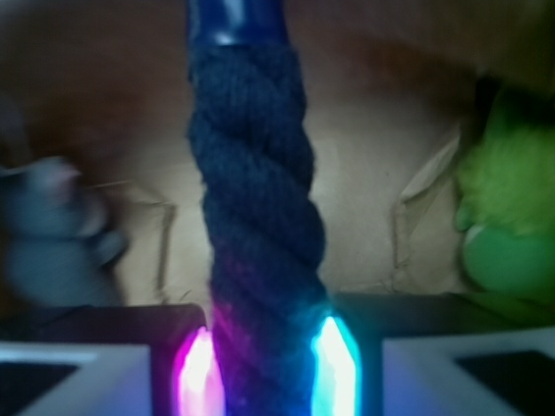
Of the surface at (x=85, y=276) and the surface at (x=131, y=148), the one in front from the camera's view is the surface at (x=85, y=276).
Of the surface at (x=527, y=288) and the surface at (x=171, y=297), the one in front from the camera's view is the surface at (x=527, y=288).
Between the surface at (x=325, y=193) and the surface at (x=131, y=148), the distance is 9 cm.
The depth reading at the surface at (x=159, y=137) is 15 cm.
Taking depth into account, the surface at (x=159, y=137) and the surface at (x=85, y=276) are 7 cm apart.
